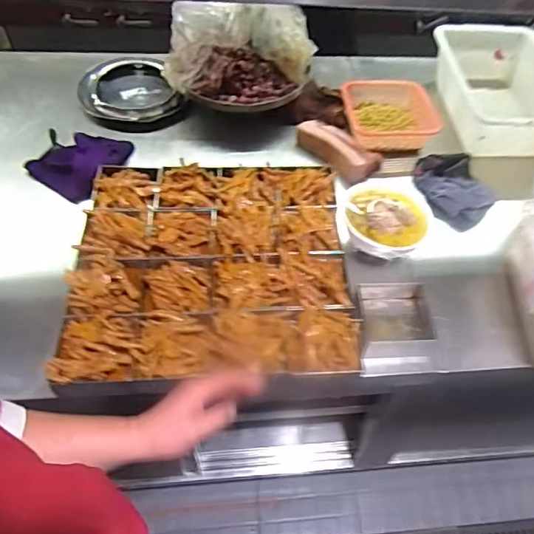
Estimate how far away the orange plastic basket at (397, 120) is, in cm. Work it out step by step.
Edges: (346, 114), (439, 115)
Physical size ≈ 22.6 cm
Size in pixels = √((439 − 346)² + (115 − 114)²) = 93 px
Focal length ≈ 490 px
Depth = focal length × physical size ÷ size in pixels = 490 × 22.6 ÷ 93 = 119.1 cm
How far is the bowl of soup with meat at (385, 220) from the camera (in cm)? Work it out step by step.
Edges: (342, 216), (430, 216)
Physical size ≈ 16.9 cm
Size in pixels = 430 − 342 = 88 px
Depth = focal length × physical size ÷ size in pixels = 490 × 16.9 ÷ 88 = 94.1 cm
